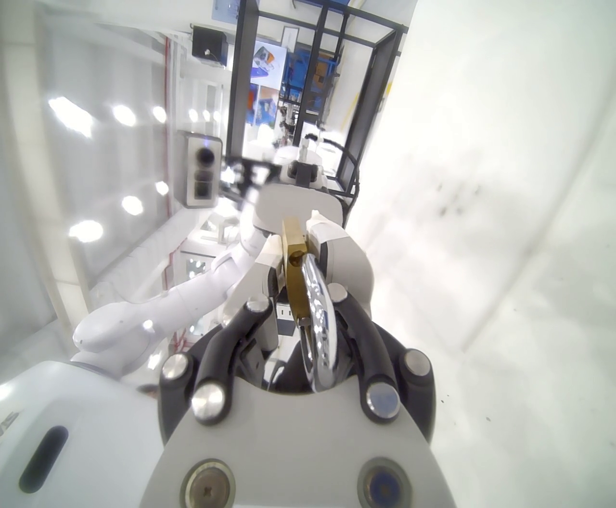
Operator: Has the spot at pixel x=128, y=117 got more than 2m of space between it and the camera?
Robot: yes
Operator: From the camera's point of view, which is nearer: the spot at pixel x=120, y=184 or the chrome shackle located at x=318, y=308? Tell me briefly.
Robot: The nearer one is the chrome shackle located at x=318, y=308.
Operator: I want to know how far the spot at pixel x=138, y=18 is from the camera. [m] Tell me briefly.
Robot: 3.18m from the camera.
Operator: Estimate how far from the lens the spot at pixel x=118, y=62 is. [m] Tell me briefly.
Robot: About 3.36m.
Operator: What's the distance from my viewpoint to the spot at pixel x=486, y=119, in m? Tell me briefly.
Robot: Around 0.22m.
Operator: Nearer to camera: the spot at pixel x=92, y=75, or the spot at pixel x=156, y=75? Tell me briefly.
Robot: The spot at pixel x=92, y=75 is in front.
